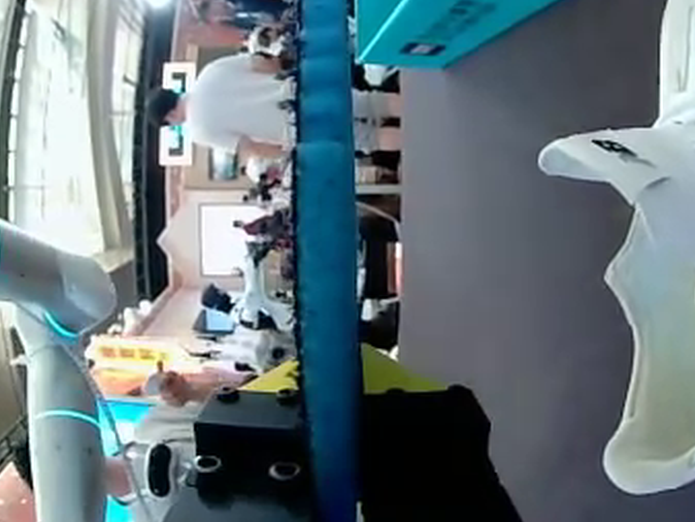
Seen from the camera, the point at (528, 263) lies at a depth of 45.3 centimeters.
Seen from the camera, the point at (232, 197) lies at a depth of 637.8 centimeters.
Seen from the camera, the point at (646, 320) lies at a depth of 18.7 centimeters.
Seen from the camera, the point at (691, 42) lies at a depth of 15.1 centimeters.
Seen from the camera, the point at (440, 327) lies at a depth of 72.4 centimeters.
Seen from the camera, the point at (322, 333) lies at a depth of 7.2 centimeters.
